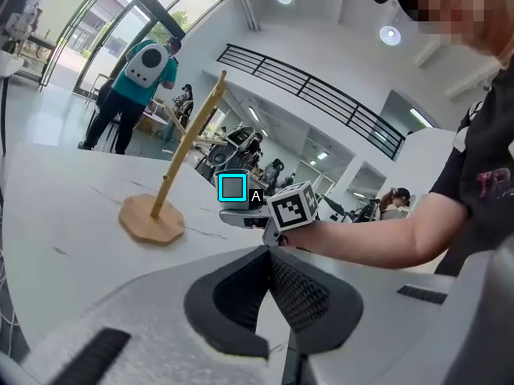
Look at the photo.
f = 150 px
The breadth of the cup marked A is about 7.1 cm.
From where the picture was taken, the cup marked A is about 28.9 cm away.
